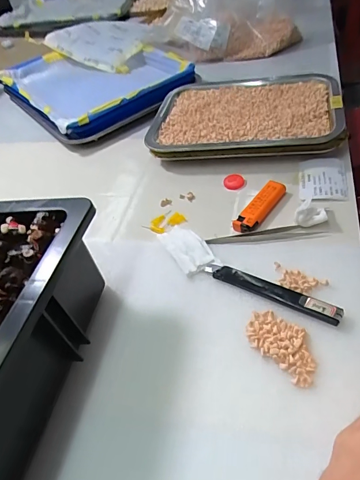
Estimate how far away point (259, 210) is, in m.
0.409
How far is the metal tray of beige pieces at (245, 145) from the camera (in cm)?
54.0
